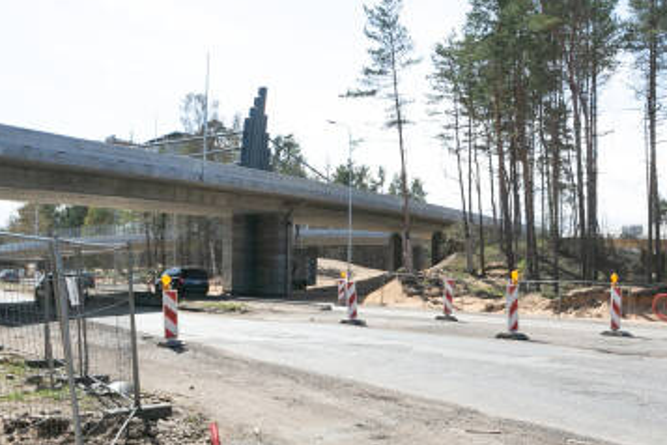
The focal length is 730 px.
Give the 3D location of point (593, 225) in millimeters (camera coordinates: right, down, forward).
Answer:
(14569, 109, 39379)

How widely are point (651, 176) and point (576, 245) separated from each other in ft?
37.5

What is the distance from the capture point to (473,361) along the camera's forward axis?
1354 cm

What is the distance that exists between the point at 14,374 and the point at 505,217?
39001 millimetres

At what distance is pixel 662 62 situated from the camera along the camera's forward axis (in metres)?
35.6

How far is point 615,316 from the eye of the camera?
1924cm

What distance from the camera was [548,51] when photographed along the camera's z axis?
1537 inches

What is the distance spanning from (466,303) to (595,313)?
31.3 feet

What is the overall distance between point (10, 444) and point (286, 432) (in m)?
2.59

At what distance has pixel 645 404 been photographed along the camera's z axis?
885 centimetres

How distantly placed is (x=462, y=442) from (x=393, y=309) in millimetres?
29884

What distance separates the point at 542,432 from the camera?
7.39 metres

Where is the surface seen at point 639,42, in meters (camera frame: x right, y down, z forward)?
(15.47, -9.16, 35.68)

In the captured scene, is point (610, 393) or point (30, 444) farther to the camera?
point (610, 393)

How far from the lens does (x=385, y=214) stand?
5945 centimetres

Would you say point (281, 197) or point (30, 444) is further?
point (281, 197)

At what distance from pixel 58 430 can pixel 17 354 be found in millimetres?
4215

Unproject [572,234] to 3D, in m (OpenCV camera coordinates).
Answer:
(17.19, 0.82, 50.62)

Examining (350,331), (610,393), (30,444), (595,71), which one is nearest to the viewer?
(30,444)

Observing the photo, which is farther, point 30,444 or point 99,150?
point 99,150

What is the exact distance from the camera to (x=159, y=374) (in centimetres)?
1266

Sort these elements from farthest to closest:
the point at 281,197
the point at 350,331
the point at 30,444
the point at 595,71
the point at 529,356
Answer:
the point at 281,197
the point at 595,71
the point at 350,331
the point at 529,356
the point at 30,444

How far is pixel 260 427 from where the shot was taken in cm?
811
